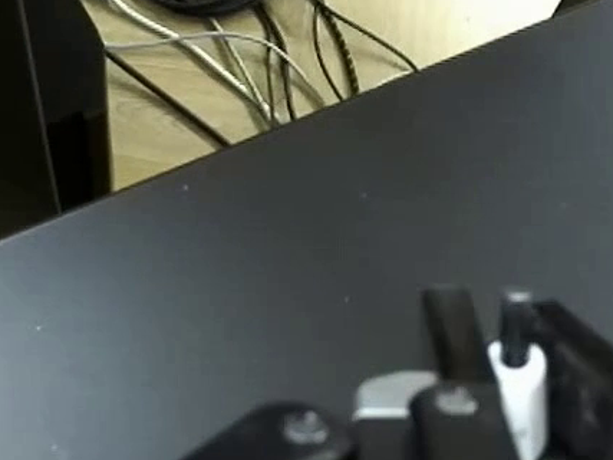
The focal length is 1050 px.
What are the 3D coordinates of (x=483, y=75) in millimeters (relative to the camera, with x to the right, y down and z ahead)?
(51, -44, 303)

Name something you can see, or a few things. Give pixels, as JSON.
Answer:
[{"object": "pen", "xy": [524, 406]}]

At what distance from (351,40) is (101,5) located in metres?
0.288

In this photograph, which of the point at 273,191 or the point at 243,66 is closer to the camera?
the point at 273,191

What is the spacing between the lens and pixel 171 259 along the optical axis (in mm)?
268

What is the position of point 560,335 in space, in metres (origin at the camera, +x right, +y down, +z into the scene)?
(0.036, 0.015, 0.150)

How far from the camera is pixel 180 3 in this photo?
1194 millimetres

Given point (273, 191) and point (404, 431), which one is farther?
point (273, 191)

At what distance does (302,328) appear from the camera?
0.266m

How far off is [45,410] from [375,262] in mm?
91

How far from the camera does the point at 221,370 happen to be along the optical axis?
0.847 ft

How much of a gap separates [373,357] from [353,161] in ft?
0.181

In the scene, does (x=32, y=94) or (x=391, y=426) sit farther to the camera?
(x=32, y=94)

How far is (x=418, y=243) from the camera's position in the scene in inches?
11.00

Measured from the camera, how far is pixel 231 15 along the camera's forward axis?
1210 millimetres

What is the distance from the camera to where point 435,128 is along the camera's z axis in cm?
29.4

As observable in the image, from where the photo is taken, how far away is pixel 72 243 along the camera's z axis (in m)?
0.266

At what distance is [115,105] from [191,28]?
133mm
